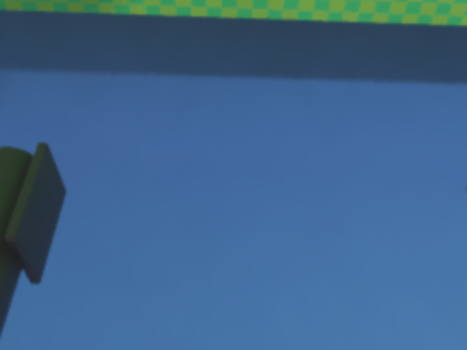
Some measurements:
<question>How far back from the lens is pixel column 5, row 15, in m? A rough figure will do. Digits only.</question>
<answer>0.64</answer>
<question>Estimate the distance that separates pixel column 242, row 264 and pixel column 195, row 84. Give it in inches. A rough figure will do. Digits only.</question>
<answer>8</answer>
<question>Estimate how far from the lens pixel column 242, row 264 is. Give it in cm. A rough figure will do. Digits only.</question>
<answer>47</answer>
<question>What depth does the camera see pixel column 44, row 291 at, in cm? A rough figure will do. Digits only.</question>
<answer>45</answer>
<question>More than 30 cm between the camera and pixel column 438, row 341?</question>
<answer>Yes</answer>
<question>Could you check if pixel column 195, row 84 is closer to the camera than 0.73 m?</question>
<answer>Yes</answer>
